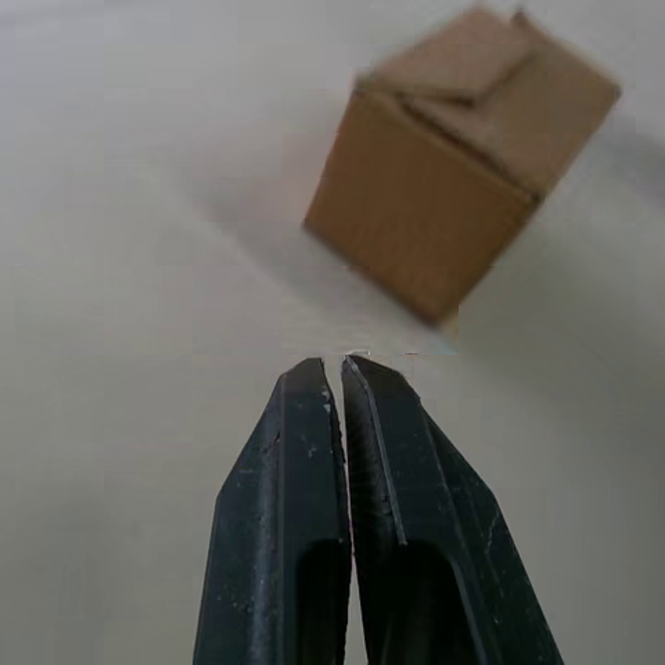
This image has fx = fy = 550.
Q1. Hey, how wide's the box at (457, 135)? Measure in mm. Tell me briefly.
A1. The physical width of the box at (457, 135) comes out to 68 millimeters.

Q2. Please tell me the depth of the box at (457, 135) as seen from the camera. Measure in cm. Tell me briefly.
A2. The box at (457, 135) has a depth from the camera of 16.5 centimeters.

